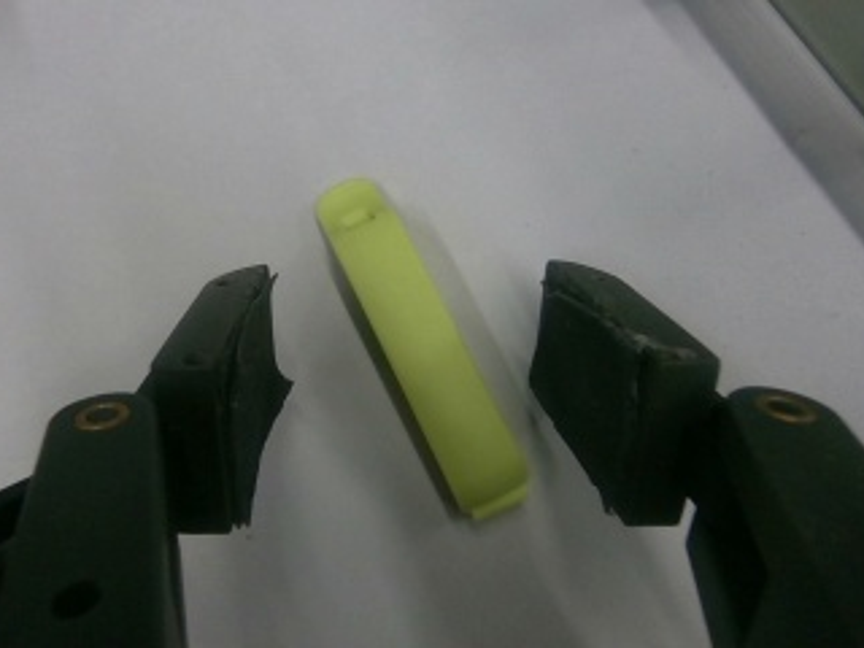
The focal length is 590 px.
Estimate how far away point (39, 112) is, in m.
0.135
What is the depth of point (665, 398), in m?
0.069
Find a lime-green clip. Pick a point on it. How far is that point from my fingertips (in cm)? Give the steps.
Where the fingertips would meet: at (410, 357), depth ~ 11.2 cm
Lime-green clip: at (471, 438), depth ~ 9.7 cm
Forward = object depth - fingertip depth = 9.7 - 11.2 = -1.5 cm
Right of the fingertips ~ 0.9 cm
Down from the fingertips ~ 1.2 cm
Straight-line distance = sqrt(forward**2 + right**2 + down**2) = sqrt((-1.5)**2 + 0.9**2 + 1.2**2) = 2.1 cm
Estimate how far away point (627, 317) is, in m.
0.076
